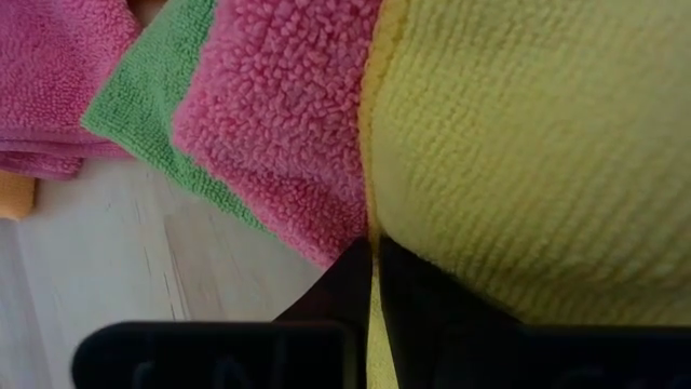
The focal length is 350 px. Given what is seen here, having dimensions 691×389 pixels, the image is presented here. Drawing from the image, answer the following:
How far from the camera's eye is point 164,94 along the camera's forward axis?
12.1 centimetres

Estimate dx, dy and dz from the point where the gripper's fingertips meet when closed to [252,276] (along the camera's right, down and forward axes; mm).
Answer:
(-51, 14, 41)

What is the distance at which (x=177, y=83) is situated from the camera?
11.7cm

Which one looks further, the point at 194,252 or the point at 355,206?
the point at 194,252

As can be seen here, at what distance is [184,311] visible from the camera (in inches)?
6.43

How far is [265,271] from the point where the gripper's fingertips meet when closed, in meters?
0.06

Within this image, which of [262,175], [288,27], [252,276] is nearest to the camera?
[288,27]

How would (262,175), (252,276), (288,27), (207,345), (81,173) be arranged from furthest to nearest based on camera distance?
(81,173) > (252,276) > (262,175) > (288,27) > (207,345)

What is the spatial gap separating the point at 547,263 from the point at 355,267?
0.04 meters

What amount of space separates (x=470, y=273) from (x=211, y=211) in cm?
11.9

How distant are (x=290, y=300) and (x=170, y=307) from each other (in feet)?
0.22

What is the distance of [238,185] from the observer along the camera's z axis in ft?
0.31

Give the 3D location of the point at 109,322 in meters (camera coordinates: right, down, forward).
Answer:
(-0.124, 0.065, 0.180)

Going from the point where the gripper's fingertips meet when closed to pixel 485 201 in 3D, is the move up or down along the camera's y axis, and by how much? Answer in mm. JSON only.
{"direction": "up", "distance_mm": 18}

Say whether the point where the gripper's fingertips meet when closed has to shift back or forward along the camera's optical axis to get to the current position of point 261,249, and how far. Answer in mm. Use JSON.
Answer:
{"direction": "forward", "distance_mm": 39}

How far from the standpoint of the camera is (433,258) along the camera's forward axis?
83mm

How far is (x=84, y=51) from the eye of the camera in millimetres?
165

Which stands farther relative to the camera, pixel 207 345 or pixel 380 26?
pixel 380 26

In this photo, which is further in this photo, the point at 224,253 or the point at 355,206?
the point at 224,253

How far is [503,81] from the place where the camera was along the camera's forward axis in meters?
0.06

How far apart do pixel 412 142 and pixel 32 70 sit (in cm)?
19.2

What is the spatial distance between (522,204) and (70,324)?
0.23 m

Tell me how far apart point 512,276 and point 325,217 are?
5.3 cm

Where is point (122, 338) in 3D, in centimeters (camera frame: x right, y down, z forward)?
(-2.2, 1.4, 3.4)

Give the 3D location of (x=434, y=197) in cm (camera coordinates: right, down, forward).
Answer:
(1.9, 0.0, 7.6)

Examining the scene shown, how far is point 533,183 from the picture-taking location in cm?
6.3

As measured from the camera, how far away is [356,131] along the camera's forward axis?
0.275ft
